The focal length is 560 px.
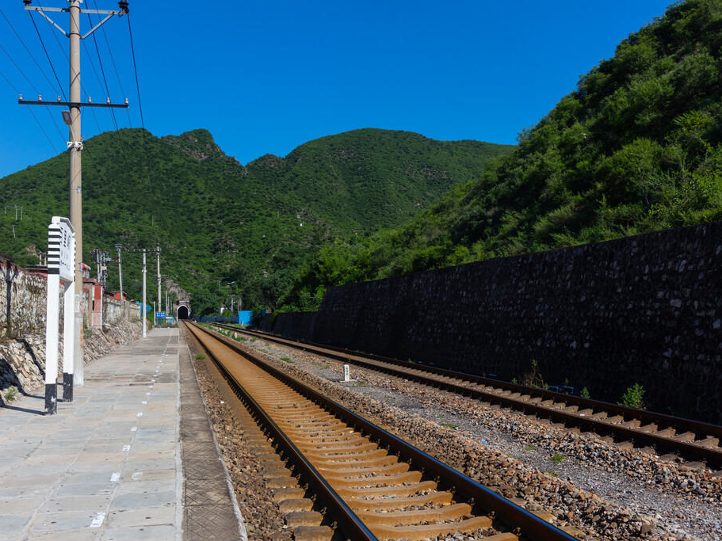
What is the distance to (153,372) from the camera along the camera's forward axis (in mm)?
18489

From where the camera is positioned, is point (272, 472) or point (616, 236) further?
point (616, 236)

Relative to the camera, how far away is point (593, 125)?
3067 centimetres

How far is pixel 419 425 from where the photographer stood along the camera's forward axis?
30.9 ft

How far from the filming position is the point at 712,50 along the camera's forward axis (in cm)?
2789

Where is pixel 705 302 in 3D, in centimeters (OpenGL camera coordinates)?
(609, -56, -1000)

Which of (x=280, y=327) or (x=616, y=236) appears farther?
(x=280, y=327)

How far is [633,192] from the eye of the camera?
21691 mm

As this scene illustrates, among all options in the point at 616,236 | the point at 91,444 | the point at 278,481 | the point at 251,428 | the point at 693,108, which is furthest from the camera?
the point at 693,108

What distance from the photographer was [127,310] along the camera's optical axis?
67.2 m

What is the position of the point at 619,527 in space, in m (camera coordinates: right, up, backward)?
(2.15, -2.13, -4.69)

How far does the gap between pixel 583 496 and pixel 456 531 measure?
5.12 feet

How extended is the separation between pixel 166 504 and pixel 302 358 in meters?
20.7

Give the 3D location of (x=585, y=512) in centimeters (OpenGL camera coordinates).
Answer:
(202, -219, -508)

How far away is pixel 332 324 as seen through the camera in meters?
39.0

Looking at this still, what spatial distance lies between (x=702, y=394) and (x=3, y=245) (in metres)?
76.8

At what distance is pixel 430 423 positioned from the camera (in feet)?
31.3

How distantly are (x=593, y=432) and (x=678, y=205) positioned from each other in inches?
405

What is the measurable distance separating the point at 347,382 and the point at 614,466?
9.58 m

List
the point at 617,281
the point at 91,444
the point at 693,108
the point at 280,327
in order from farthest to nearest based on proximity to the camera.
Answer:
the point at 280,327 → the point at 693,108 → the point at 617,281 → the point at 91,444

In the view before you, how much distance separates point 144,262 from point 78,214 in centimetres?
3712

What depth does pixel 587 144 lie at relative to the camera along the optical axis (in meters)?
29.2

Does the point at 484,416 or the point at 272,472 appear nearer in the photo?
the point at 272,472
